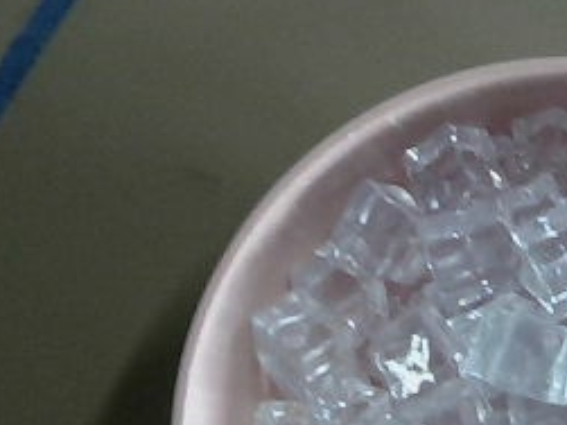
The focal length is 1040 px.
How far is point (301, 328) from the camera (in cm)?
31.1
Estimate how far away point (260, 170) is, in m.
0.356
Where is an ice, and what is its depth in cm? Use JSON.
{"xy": [522, 351], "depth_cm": 27.9}
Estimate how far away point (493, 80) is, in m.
0.263
